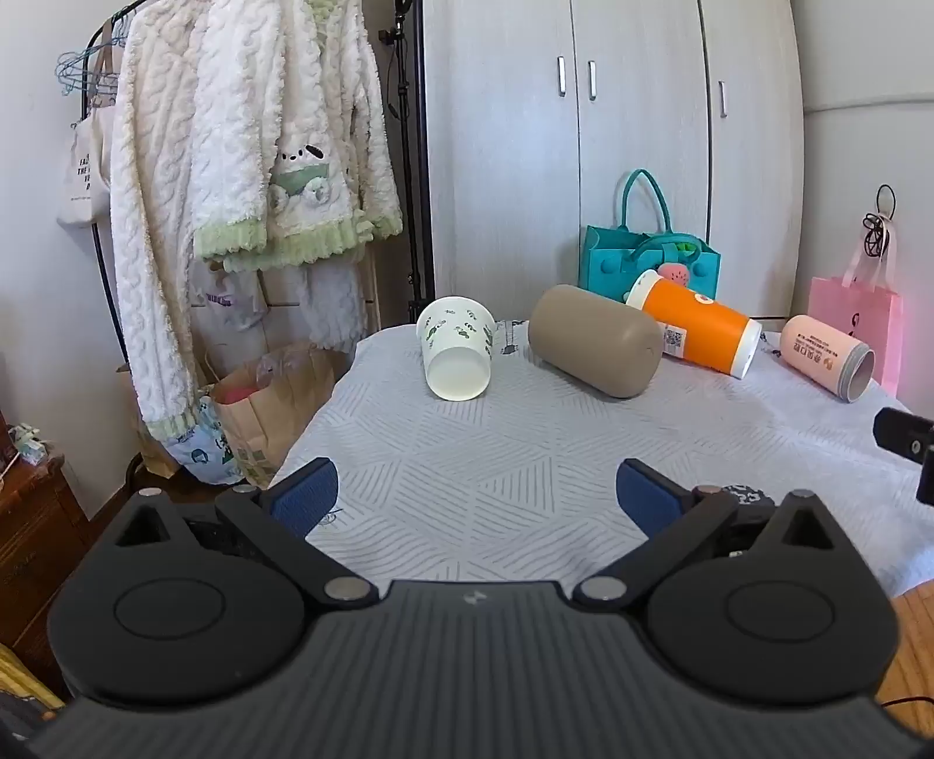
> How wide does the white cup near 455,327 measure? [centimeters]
5.8
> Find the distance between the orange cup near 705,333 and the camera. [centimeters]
37.7
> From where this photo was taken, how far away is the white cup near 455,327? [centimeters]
36.1
